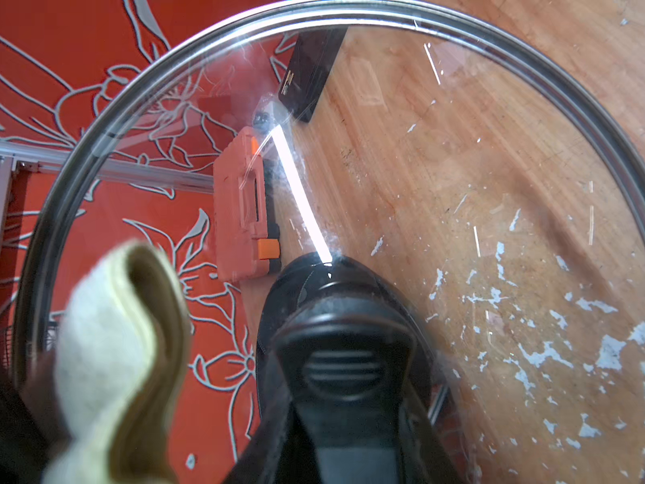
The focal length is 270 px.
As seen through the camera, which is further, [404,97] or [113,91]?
[113,91]

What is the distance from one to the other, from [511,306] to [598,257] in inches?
2.82

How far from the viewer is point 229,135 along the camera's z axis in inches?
27.72

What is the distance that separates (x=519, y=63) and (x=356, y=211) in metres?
0.27

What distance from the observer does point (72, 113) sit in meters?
0.56

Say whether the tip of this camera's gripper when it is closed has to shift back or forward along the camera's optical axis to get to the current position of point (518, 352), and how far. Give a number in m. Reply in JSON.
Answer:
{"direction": "forward", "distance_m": 0.126}

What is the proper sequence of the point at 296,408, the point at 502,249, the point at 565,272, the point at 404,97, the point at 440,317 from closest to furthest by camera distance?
the point at 296,408, the point at 565,272, the point at 502,249, the point at 440,317, the point at 404,97

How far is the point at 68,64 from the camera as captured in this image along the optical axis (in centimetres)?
49.1

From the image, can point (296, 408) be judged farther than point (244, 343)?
No

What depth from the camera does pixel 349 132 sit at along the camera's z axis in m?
0.39

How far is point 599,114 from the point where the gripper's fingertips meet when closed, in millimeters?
149

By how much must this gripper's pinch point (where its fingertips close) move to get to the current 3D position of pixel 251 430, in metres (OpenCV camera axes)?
(-0.146, 0.301, 0.464)

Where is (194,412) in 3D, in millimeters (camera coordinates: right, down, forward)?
(-233, 296, 534)

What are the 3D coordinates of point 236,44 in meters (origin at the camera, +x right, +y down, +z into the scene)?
(-0.042, -0.091, 0.135)

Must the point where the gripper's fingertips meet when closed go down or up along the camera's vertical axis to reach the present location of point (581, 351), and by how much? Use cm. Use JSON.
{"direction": "down", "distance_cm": 3.0}

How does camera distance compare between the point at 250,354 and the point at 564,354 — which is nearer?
the point at 564,354

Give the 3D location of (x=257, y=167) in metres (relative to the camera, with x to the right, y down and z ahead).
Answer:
(-0.121, -0.134, 0.524)

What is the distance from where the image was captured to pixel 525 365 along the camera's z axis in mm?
218

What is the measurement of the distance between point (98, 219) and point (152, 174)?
0.16 meters

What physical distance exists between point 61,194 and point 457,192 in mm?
292

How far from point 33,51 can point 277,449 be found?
2.223 ft

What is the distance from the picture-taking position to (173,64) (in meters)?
0.13

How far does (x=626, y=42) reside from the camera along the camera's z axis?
0.565 feet

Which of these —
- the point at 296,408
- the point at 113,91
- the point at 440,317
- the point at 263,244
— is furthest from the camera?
the point at 113,91

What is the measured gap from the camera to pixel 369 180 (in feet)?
1.17

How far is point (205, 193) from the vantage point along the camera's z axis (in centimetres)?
79.4
